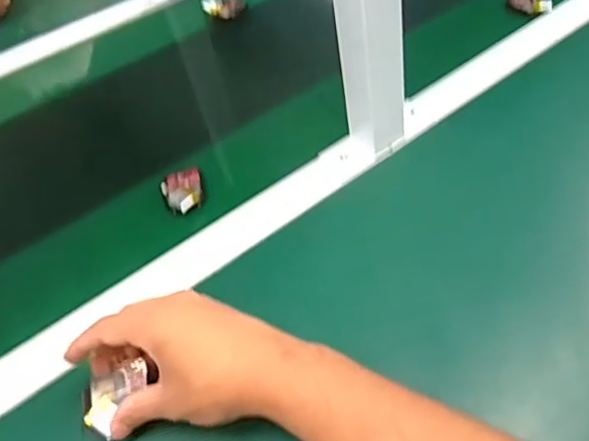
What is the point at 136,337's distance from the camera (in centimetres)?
37.6

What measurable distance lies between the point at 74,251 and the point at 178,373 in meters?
0.194

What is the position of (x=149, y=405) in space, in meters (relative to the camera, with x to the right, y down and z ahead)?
(-0.087, 0.110, 0.384)

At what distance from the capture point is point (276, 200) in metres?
0.526

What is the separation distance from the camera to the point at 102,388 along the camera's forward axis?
42.3 centimetres

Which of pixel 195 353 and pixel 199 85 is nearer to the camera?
pixel 195 353

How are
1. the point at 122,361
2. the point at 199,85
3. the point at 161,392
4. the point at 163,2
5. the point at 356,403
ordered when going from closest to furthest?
the point at 356,403 → the point at 161,392 → the point at 122,361 → the point at 163,2 → the point at 199,85

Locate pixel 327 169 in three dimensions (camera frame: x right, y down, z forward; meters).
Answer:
(0.032, -0.049, 0.536)

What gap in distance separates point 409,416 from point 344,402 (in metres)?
0.037

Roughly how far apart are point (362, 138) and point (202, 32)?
41.4 cm

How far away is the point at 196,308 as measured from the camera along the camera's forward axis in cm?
38.8

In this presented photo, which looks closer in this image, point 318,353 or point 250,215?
point 318,353

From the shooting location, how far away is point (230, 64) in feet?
2.860

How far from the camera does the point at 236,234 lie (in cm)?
51.0

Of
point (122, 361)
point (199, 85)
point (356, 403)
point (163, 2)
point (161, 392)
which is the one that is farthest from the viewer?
point (199, 85)

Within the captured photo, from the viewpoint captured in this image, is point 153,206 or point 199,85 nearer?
point 153,206

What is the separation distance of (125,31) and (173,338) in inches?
22.84

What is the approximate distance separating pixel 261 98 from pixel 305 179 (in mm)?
404

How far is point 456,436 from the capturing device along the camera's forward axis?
0.324 metres

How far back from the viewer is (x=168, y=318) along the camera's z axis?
380 mm

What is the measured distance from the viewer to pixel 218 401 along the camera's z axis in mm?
367

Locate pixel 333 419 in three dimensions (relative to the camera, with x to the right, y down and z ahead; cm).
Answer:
(2.3, 10.8, 33.9)

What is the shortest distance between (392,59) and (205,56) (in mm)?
474
